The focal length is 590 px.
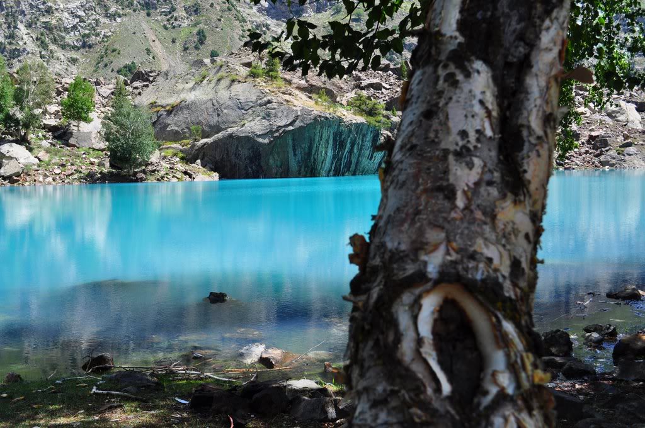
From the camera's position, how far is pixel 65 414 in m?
3.32

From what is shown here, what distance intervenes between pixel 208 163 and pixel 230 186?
14.9m

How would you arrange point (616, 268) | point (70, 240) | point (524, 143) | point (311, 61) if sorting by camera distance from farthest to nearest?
point (70, 240) → point (616, 268) → point (311, 61) → point (524, 143)

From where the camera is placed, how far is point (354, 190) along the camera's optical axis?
30.2 m

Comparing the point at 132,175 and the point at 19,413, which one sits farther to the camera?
the point at 132,175

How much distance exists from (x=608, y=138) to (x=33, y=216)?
67.7 meters

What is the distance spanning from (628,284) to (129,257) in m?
8.97

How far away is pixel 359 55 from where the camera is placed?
144 inches

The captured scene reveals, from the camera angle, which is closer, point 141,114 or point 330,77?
point 330,77

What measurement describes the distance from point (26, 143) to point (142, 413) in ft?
153

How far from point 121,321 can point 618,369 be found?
17.2ft

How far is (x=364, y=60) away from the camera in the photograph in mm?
3715

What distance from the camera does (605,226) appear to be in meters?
14.9

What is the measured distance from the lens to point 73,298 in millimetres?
8289

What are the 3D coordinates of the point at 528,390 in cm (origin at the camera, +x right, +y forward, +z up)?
(41, 118, -36)

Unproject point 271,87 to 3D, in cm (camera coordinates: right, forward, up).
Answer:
(-452, 5228, 1131)

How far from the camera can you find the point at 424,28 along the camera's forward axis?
1538mm

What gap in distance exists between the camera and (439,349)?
1225mm

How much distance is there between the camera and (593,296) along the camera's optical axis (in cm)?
761

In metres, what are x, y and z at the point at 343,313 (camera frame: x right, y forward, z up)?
(0.25, 7.01, -1.19)

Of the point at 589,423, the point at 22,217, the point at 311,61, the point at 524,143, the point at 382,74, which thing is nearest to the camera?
the point at 524,143

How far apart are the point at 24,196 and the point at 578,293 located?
86.8 feet

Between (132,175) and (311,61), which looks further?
(132,175)
